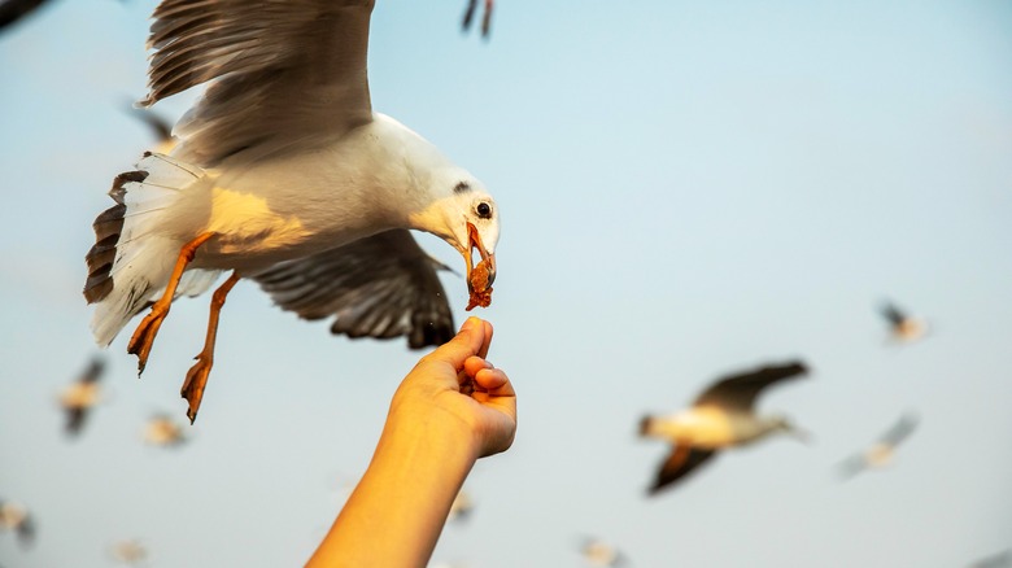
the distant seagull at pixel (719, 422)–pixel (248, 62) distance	2.10 metres
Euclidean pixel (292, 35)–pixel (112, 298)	0.43 metres
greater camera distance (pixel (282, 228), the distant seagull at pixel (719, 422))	the distant seagull at pixel (719, 422)
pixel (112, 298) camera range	2.11 metres
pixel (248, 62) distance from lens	1.99 metres
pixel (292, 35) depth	1.96 metres
